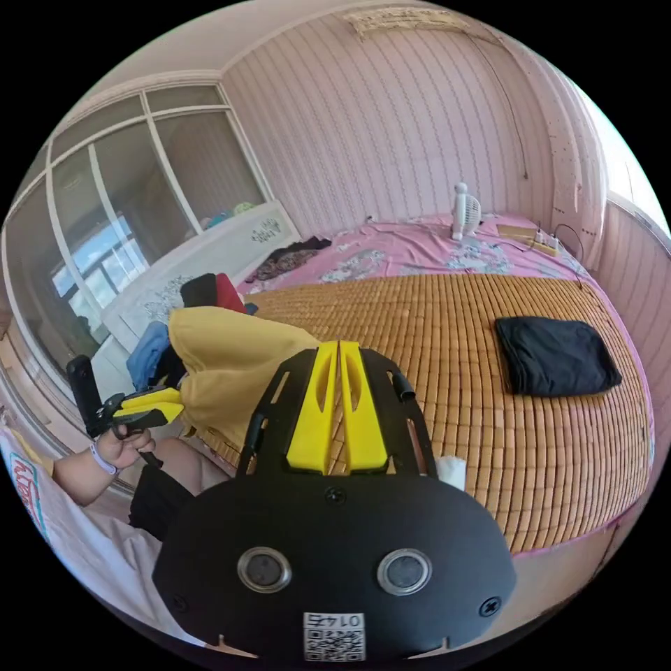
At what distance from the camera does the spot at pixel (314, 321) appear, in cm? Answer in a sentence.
The camera is separated from the spot at pixel (314, 321) by 67.5cm.
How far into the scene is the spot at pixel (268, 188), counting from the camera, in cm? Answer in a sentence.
The spot at pixel (268, 188) lies at roughly 152.6cm from the camera.
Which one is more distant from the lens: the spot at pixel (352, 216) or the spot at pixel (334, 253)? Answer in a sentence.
Of the two, the spot at pixel (352, 216) and the spot at pixel (334, 253), the farther is the spot at pixel (352, 216).
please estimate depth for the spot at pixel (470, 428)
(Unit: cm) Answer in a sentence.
By my estimate, the spot at pixel (470, 428) is 27.6cm from the camera.
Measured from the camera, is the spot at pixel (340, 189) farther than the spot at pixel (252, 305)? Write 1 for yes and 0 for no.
1
